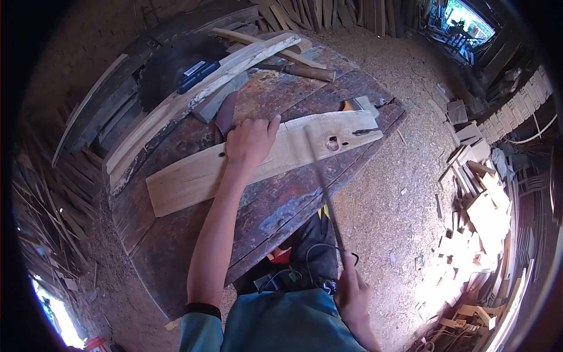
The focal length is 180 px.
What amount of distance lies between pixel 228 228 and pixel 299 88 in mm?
346

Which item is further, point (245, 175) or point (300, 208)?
point (300, 208)

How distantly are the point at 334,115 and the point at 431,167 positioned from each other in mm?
1389

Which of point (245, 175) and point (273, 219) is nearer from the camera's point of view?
point (245, 175)

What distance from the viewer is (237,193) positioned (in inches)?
10.02

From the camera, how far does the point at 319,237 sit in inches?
18.96

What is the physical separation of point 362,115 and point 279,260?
0.474 metres

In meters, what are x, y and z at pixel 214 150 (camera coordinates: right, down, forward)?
(-0.135, -0.054, 0.302)

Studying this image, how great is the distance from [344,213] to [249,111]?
2.822ft

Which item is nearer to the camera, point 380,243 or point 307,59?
point 307,59

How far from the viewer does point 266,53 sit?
1.148ft

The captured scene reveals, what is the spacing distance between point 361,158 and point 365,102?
0.490 feet

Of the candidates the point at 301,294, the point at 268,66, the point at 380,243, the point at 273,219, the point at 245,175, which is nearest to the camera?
the point at 245,175

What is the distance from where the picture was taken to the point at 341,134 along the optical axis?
13.02 inches

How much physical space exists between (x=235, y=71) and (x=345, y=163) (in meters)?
0.312

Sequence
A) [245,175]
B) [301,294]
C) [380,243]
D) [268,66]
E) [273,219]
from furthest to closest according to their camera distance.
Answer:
[380,243] → [268,66] → [301,294] → [273,219] → [245,175]

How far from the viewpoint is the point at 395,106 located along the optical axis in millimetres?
397

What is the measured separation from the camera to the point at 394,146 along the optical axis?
1.168 m

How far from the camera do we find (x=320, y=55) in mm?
445

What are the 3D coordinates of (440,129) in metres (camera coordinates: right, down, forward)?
(1.529, -0.509, 1.292)

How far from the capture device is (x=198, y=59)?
333 mm

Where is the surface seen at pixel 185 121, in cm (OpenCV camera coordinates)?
(-24.4, -13.6, 35.6)

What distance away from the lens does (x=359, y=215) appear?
1036 mm
